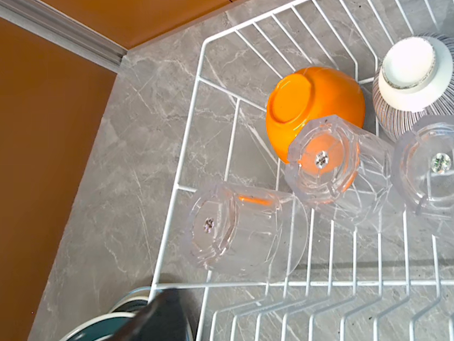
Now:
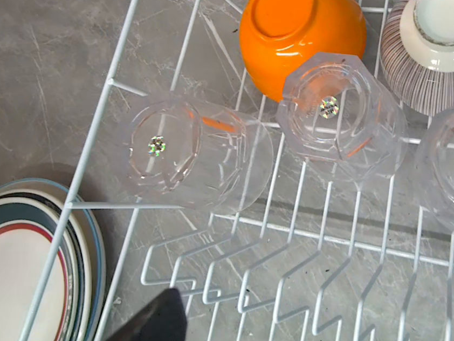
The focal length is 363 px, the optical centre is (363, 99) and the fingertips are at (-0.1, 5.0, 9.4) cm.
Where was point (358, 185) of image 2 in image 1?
[378, 229]
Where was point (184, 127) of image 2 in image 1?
[226, 205]
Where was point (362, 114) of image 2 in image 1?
[345, 157]
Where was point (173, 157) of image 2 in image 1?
[220, 230]
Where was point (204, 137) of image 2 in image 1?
[244, 211]
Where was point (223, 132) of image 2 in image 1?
[262, 208]
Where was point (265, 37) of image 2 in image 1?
[280, 124]
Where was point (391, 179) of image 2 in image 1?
[403, 216]
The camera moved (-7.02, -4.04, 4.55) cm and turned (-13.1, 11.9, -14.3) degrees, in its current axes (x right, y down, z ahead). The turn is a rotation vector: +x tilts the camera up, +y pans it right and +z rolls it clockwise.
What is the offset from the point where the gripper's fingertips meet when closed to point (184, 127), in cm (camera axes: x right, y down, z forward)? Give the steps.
Match in image 1: (226, 205)
Lens distortion: small
Without the rotation = (226, 205) rotated by (13.1, -11.9, 14.3) degrees = (123, 77)
Shift in x = 123 - 184 = -61 px
Pixels from centre = 123 - 363 = -240 px
Depth = (focal length · move right - pixels from centre · move ahead) / shift = (363 · (-7.02) - (-240) · 4.55) / (-61) = (-2548.26 - (-1092)) / (-61) = -1456.26 / (-61) = 23.9 cm
Right of the camera = (x - centre x) · depth / focal length = (184 - 363) · 23.9 / 363 = -11.8 cm
Down from the camera = (y - centre y) · depth / focal length = (127 - 99) · 23.9 / 363 = 1.8 cm
Offset = (right, down, depth) - fingertips = (-11.8, 1.8, 23.9) - (-0.1, 5.0, 9.4) = (-11.7, -3.2, 14.5) cm
Would the fingertips close on that exact spot? no
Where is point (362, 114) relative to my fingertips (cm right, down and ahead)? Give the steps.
Match in image 1: (345, 157)
Lens distortion: small
Without the rotation = (345, 157) rotated by (13.1, -11.9, 14.3) degrees = (265, 59)
Shift in x = 265 - 362 = -97 px
Pixels from centre = 265 - 363 = -98 px
Depth = (focal length · move right - pixels from centre · move ahead) / shift = (363 · (-7.02) - (-98) · 4.55) / (-97) = (-2548.26 - (-445.9)) / (-97) = -2102.36 / (-97) = 21.7 cm
Right of the camera = (x - centre x) · depth / focal length = (362 - 363) · 21.7 / 363 = -0.1 cm
Down from the camera = (y - centre y) · depth / focal length = (114 - 99) · 21.7 / 363 = 0.9 cm
Offset = (right, down, depth) - fingertips = (-0.1, 0.9, 21.7) - (-0.1, 5.0, 9.4) = (0.0, -4.1, 12.3) cm
Would the fingertips close on that exact spot? no
